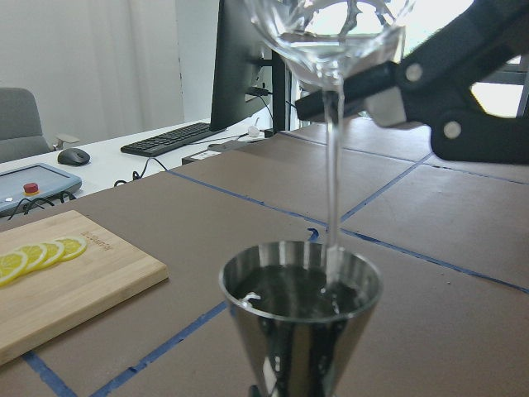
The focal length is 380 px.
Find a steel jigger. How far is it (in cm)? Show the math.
Pixel: (300, 349)
Edges: (234, 319), (368, 319)
Apparent size = 368 − 234 = 134 px
True size ≈ 4.0 cm
Distance = focal length × true size / apparent size = 380 × 4.0 / 134 = 11.3 cm
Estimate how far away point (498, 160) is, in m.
0.108
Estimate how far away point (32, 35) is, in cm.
223.9
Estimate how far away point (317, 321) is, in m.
0.104
